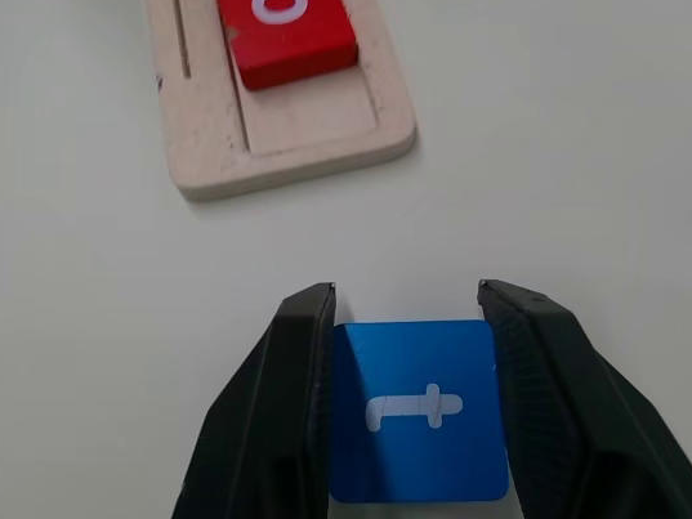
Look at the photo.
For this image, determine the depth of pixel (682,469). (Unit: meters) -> That's 0.056 meters.
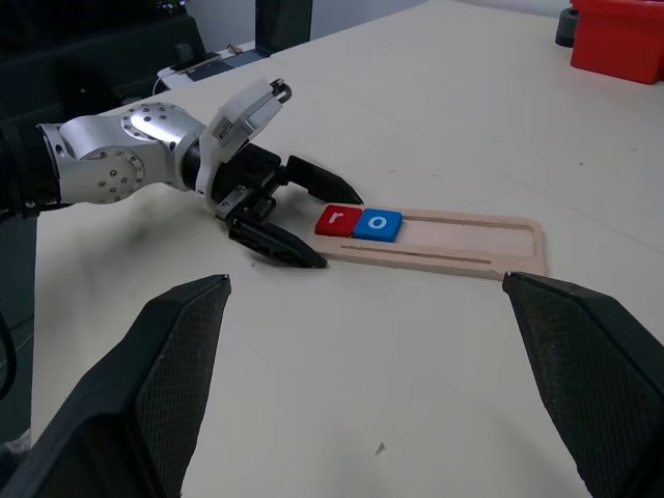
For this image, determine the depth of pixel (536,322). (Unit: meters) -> That's 0.088 meters.
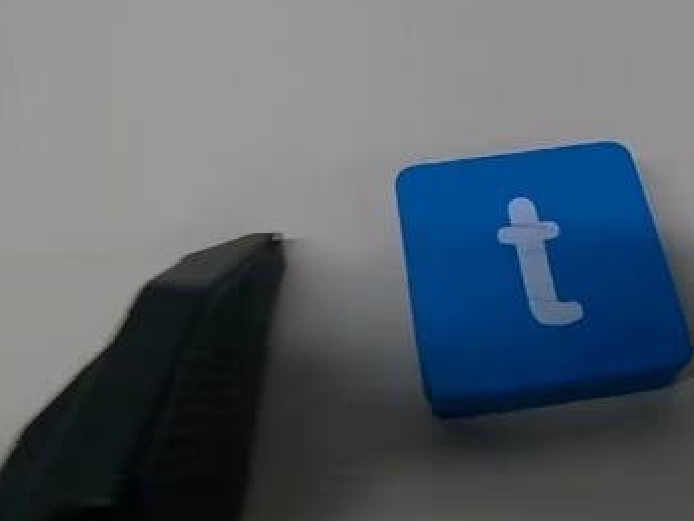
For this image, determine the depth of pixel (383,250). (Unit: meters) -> That's 0.110 meters.
